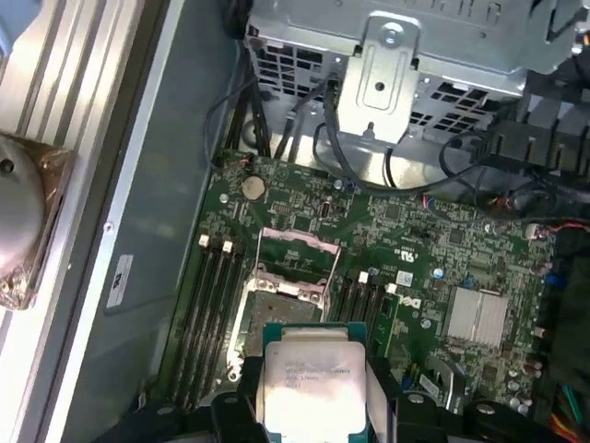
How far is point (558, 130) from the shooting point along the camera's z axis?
0.805ft

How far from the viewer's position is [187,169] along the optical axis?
0.875 feet

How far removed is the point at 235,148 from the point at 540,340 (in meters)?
0.32

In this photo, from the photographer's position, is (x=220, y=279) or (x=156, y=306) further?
(x=220, y=279)

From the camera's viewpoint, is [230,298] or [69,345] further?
[230,298]

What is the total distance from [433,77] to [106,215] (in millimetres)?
222

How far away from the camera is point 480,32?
244 mm

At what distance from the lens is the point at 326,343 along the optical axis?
0.15 metres

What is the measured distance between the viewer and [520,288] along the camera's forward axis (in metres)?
0.31

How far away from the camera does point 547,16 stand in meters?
0.21

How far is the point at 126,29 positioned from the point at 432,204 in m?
0.33

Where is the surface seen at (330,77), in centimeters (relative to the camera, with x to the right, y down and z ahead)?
(2.7, -10.7, 26.5)

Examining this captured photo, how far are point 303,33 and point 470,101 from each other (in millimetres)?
131

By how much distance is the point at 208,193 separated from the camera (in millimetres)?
324

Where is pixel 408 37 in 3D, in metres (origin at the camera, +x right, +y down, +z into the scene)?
(0.078, -0.127, 0.245)

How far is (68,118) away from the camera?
1.166 ft

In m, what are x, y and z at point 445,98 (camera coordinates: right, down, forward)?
(0.115, -0.095, 0.273)

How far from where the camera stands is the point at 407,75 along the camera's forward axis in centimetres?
24.3

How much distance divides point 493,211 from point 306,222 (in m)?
0.16

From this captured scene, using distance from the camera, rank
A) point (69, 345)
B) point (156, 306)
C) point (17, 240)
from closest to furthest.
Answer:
point (69, 345), point (156, 306), point (17, 240)

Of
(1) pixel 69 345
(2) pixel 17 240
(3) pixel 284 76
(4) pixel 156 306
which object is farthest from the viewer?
(2) pixel 17 240

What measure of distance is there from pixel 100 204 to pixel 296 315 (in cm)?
18.8

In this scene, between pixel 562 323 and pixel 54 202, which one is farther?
pixel 54 202
